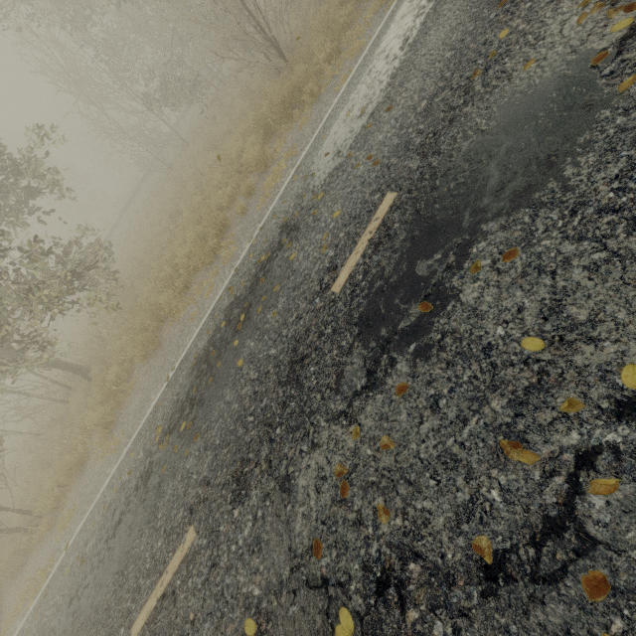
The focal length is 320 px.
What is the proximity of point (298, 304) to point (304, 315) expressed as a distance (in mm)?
279

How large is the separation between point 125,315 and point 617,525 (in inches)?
549

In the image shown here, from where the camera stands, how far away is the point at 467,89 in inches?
157

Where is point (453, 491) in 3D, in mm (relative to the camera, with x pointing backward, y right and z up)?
(-2301, 981, -1255)

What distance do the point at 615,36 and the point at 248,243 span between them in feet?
19.7

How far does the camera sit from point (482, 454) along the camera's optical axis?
2.28 metres

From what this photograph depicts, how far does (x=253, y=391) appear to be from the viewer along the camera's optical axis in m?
4.38

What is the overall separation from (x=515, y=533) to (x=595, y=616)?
45 centimetres

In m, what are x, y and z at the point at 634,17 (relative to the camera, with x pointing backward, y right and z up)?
(-2.88, 2.87, 2.72)

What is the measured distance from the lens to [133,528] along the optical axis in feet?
16.6

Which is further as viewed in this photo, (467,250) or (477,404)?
(467,250)

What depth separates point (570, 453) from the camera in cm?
197

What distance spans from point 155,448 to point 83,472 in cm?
474

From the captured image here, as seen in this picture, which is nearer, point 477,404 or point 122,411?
point 477,404

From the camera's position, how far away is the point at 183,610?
3549 mm

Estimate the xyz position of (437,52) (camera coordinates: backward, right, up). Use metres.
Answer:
(-4.85, 1.83, 4.06)

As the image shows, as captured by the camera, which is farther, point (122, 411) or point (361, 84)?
point (122, 411)

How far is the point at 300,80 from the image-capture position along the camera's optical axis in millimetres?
9070

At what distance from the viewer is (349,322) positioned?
368 cm

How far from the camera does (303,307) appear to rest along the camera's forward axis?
4418mm

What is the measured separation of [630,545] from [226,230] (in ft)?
30.5

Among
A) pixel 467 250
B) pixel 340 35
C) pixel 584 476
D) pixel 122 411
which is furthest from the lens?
pixel 340 35

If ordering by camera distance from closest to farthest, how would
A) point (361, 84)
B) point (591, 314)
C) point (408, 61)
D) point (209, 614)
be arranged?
point (591, 314), point (209, 614), point (408, 61), point (361, 84)
